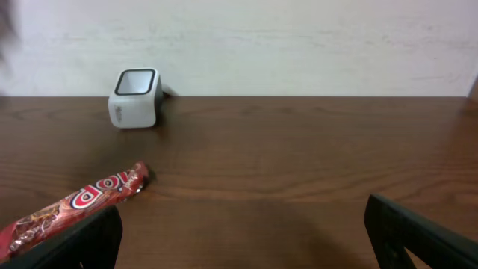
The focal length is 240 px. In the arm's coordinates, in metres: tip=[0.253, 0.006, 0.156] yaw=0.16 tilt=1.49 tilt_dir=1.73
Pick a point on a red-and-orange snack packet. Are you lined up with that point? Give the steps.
Red-and-orange snack packet: at (40, 225)
Where the gripper would land, going straight down: below the image
Gap right in the image: about -0.221 m
Gap up in the image: about 0.118 m
Image right, in the arm's axes = (cos(yaw), sin(yaw)) = (cos(0.16), sin(0.16)) = (0.987, 0.159)
Image up, in the arm's axes = (-sin(yaw), cos(yaw)) = (-0.159, 0.987)
Move = gap right * image right + gap up * image up = -0.221 * (0.987, 0.159) + 0.118 * (-0.159, 0.987) = (-0.237, 0.081) m
Target = tip + move = (0.253, 0.006) + (-0.237, 0.081) = (0.016, 0.087) m
Length of the move = sqrt((-0.237)^2 + 0.081^2) = 0.250 m
Lined up (within 0.02 m)? 0.250 >= 0.02, so no
